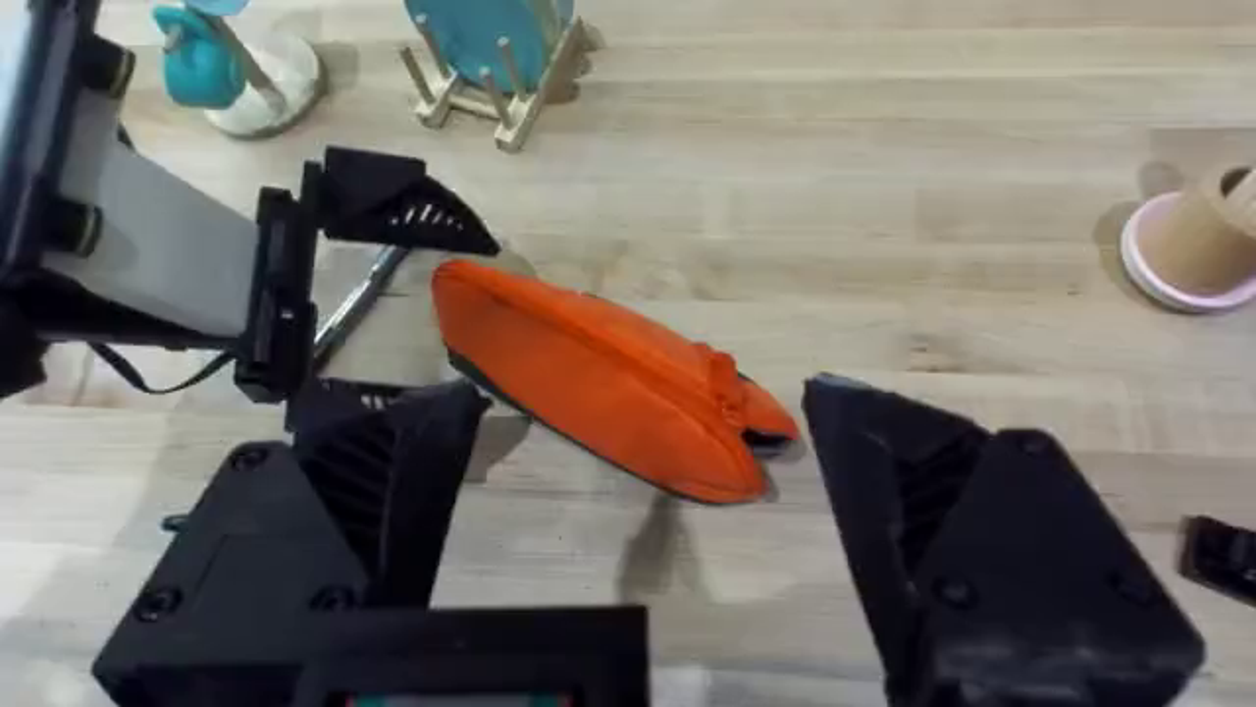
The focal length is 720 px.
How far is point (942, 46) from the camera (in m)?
0.532
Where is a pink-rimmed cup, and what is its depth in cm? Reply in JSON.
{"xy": [1198, 244], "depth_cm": 40.4}
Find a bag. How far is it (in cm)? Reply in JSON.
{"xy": [611, 374], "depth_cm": 38.2}
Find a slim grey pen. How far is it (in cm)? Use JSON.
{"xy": [364, 295], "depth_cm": 50.0}
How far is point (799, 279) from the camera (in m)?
0.479
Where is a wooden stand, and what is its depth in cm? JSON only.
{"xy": [515, 126], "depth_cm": 52.7}
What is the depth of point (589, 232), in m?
0.507
